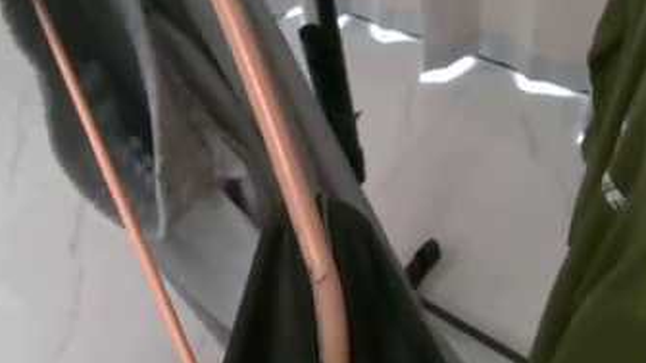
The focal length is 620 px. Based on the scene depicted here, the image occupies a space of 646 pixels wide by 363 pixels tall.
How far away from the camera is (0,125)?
1.822 metres

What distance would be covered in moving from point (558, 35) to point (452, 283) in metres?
0.606

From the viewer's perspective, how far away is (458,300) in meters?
1.295

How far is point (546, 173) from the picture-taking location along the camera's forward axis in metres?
1.437

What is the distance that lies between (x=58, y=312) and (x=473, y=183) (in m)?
1.033

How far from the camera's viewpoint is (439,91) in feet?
5.359

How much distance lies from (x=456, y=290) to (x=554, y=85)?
0.585 meters

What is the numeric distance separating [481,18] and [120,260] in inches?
41.70

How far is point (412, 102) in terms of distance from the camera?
1628 mm

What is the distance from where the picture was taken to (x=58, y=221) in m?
1.584

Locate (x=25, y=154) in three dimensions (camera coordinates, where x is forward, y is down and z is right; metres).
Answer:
(1.736, -0.081, -0.866)

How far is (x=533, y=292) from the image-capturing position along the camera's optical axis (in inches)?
50.21

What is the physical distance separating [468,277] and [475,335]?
0.433 ft

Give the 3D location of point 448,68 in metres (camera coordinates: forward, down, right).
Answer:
(1.661, -0.287, 0.313)

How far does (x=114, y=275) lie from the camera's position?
1.459 metres

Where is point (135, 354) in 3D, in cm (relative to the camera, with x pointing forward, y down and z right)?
(134.0, 38.9, -42.5)

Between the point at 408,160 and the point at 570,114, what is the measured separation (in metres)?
0.378

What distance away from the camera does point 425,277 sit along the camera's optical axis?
1.338 metres
